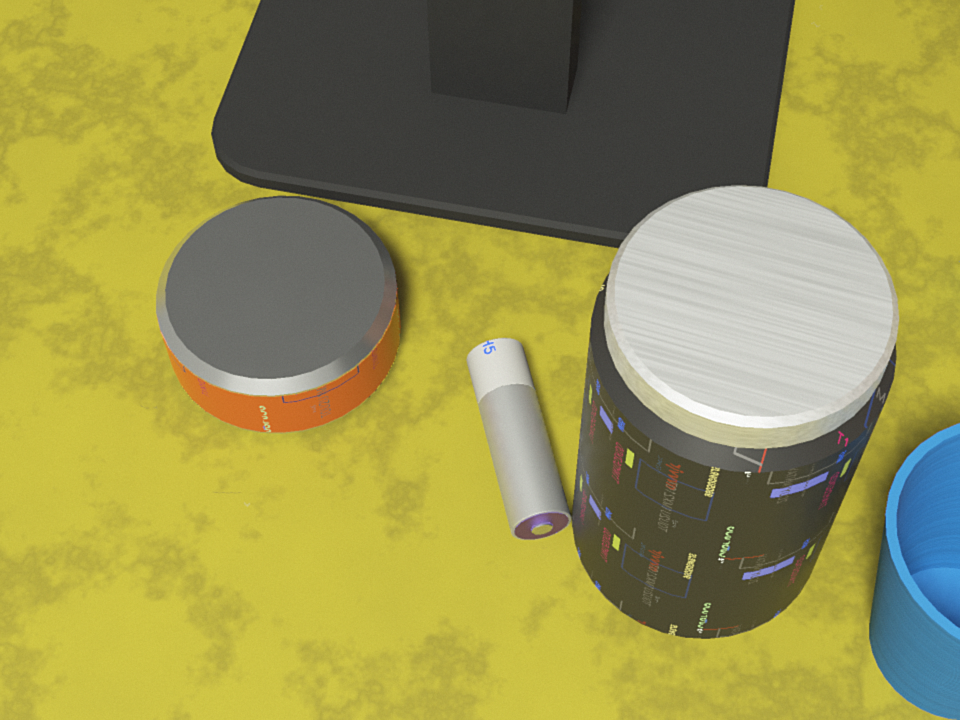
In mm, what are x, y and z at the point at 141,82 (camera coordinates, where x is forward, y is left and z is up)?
(640, 140, 114)

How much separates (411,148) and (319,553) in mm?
171

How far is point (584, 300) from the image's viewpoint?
1.910 feet

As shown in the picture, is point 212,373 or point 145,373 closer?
point 212,373

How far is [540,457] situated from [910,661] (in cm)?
13.6

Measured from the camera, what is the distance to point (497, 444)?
53.1cm

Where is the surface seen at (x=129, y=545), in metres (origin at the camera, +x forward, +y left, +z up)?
(0.531, 0.120, -0.063)

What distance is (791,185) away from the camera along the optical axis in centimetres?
61.0

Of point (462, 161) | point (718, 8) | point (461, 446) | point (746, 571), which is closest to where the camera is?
point (746, 571)

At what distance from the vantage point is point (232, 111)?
24.36 inches

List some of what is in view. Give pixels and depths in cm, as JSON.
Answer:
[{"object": "can", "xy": [280, 313], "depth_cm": 53.8}]

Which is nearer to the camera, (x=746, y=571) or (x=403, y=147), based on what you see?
(x=746, y=571)

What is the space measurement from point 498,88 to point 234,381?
0.169m

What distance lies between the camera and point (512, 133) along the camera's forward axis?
0.612 metres

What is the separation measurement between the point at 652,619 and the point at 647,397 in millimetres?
123

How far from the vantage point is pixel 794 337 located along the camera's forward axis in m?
0.403

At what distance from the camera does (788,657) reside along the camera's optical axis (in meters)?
0.508

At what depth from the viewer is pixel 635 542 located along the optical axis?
0.464m
